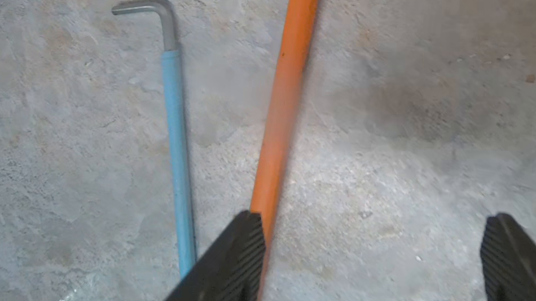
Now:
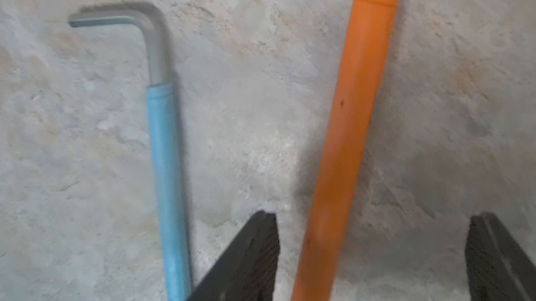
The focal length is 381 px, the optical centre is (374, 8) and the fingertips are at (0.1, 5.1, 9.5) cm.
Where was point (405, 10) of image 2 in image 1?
out of view
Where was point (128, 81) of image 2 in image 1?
[150, 50]
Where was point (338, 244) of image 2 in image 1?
[283, 147]
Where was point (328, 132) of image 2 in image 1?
[276, 76]
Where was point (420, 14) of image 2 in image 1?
out of view
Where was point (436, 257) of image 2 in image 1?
[349, 160]
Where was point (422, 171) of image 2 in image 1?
[339, 102]
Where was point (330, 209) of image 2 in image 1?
[278, 127]
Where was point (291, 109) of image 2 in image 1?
[256, 64]
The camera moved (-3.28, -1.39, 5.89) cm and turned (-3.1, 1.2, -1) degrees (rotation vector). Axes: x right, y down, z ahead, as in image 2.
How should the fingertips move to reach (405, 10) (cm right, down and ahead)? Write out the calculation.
Match in image 1: out of view, so can't triangulate
Depth by eye ~ 10.5 cm
Right of the camera = (x - centre x) * depth / focal length = (405 - 374) * 10.5 / 381 = 0.9 cm
Down from the camera = (y - centre y) * depth / focal length = (10 - 8) * 10.5 / 381 = 0.1 cm
From the fingertips = (right, down, depth) - fingertips = (0.9, 0.1, 10.5) - (0.1, 5.1, 9.5) = (0.8, -5.0, 1.0) cm
Between the fingers? no
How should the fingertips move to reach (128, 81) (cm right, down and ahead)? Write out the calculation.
Match in image 1: (150, 50)
Lens distortion: small
Without the rotation = (150, 50) rotated by (3.1, -1.2, 1) degrees = (140, 26)
Disparity in y = 26 - 81 = -55 px
Pixels from centre = 26 - 8 = 18 px
Depth = (focal length * move down - pixels from centre * move ahead) / disparity = (381 * (-1.39) - 18 * 5.89) / (-55) = (-529.59 - 106.02) / (-55) = -635.61 / (-55) = 11.6 cm
Right of the camera = (x - centre x) * depth / focal length = (128 - 374) * 11.6 / 381 = -7.5 cm
Down from the camera = (y - centre y) * depth / focal length = (81 - 8) * 11.6 / 381 = 2.2 cm
From the fingertips = (right, down, depth) - fingertips = (-7.5, 2.2, 11.6) - (0.1, 5.1, 9.5) = (-7.6, -2.9, 2.1) cm
Between the fingers? no
